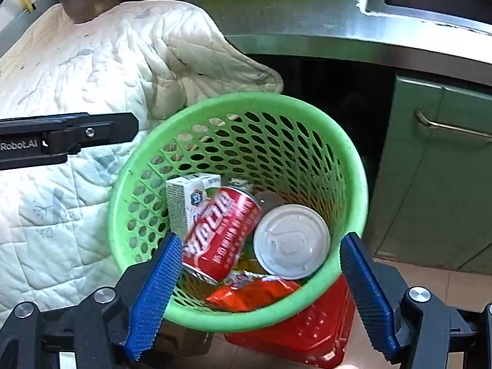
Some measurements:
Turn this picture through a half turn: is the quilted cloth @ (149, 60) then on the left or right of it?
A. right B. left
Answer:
A
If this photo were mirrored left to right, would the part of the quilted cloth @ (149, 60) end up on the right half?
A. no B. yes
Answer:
B
